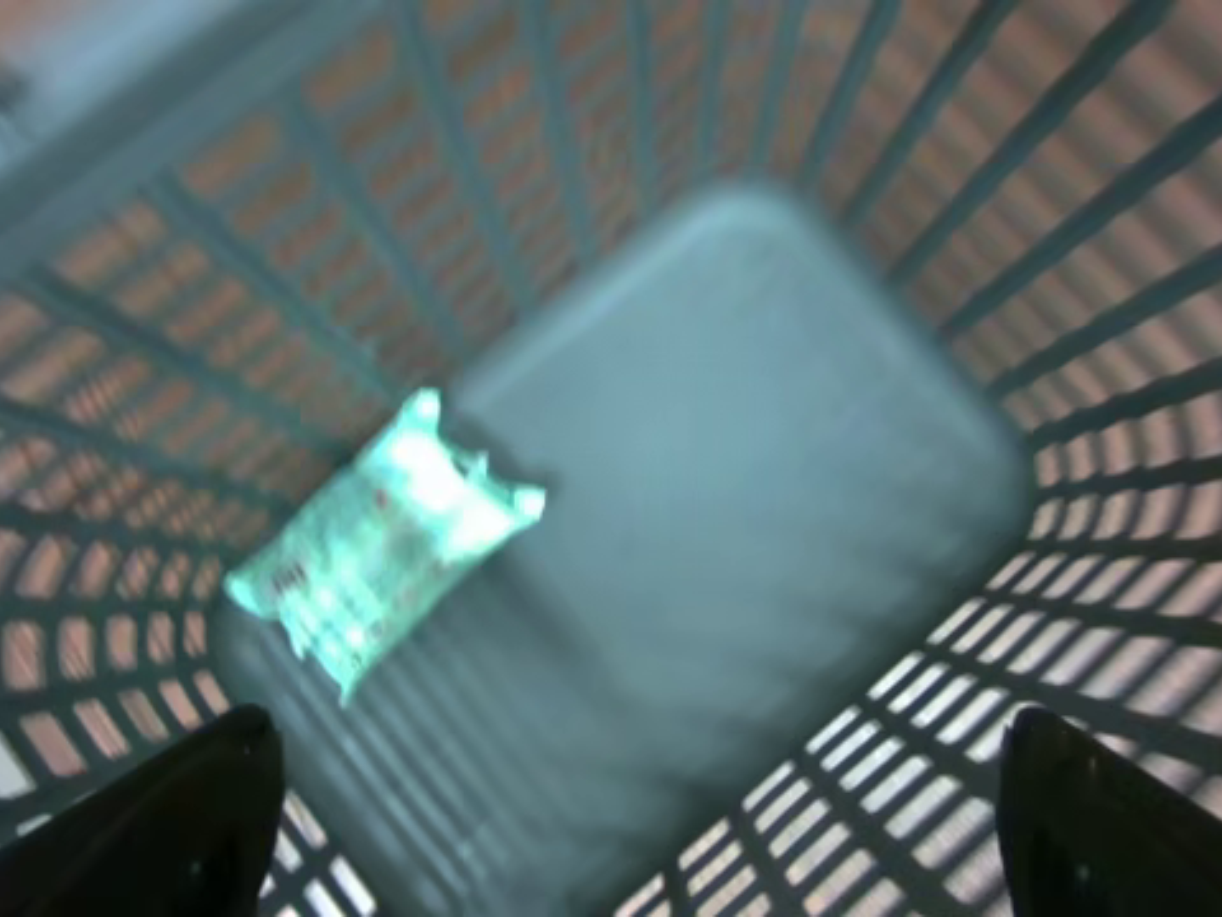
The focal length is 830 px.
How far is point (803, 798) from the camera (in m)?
0.324
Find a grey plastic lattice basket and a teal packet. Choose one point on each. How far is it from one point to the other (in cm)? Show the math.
Grey plastic lattice basket: at (917, 291), depth ≈ 38.3 cm
Teal packet: at (413, 513), depth ≈ 36.2 cm
Offset in the image plane ≈ 24.9 cm
Depth offset = 38.3 - 36.2 = 2.1 cm
Total distance = √(offset in the image plane² + depth offset²) = √(24.9² + 2.1²) = 25.0 cm
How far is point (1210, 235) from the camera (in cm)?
24.4
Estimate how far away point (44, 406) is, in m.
0.218
